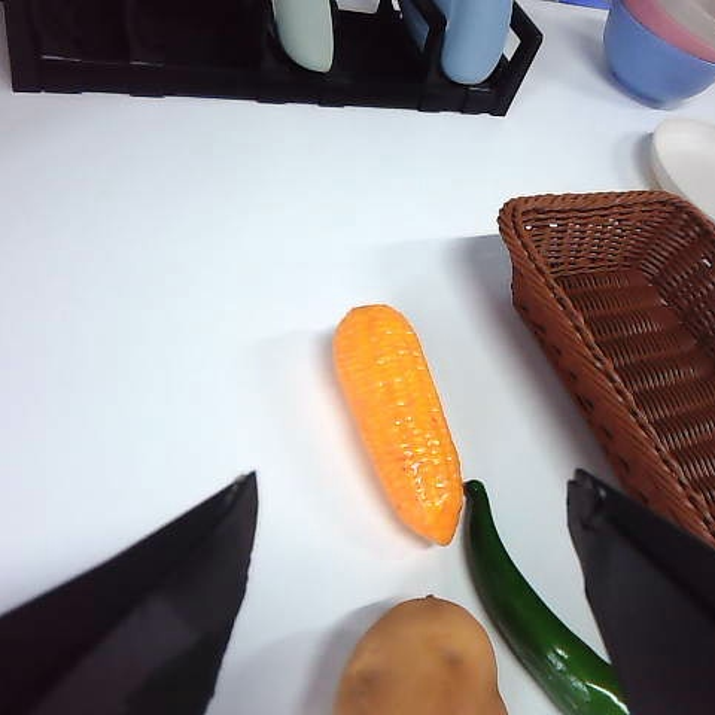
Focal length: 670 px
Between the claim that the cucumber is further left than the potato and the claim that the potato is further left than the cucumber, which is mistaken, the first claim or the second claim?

the first claim

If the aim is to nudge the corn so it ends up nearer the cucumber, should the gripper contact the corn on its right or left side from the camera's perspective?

left

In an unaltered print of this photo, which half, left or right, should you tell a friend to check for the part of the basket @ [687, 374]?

right

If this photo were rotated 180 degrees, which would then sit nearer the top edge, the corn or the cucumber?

the cucumber

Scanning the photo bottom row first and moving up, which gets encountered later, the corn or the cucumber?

the corn

